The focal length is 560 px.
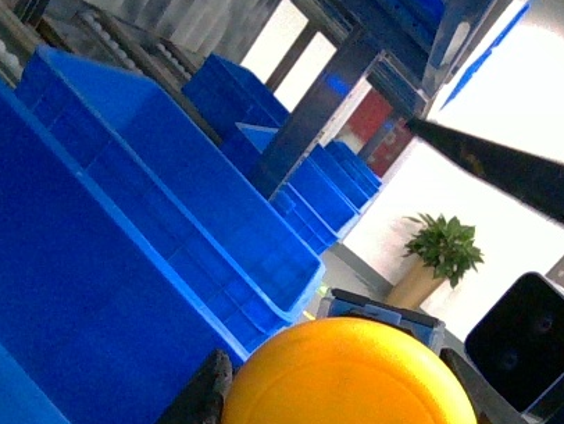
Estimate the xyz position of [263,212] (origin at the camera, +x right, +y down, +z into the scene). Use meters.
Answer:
(-0.032, 0.001, 0.945)

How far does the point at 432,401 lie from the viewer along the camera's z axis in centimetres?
7.8

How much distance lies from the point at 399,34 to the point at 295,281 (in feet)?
1.444

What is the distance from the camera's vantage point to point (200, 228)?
0.629 metres

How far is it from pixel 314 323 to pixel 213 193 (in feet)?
2.880

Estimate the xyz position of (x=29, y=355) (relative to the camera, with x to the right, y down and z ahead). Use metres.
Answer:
(-0.226, 0.128, 0.484)

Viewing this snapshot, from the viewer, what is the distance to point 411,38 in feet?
3.002

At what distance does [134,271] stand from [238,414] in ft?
1.309

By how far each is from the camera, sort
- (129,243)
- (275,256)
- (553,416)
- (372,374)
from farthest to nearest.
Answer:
1. (275,256)
2. (129,243)
3. (553,416)
4. (372,374)

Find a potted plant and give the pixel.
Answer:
(443, 246)

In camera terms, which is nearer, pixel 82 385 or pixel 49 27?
pixel 82 385

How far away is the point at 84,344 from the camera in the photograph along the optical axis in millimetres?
474

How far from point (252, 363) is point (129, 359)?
41.7 centimetres

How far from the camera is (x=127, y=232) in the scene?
0.460 metres

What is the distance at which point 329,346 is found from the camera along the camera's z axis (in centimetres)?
8.1

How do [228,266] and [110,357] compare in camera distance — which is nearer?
[110,357]

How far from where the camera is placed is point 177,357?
458mm

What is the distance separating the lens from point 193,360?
1.496 feet
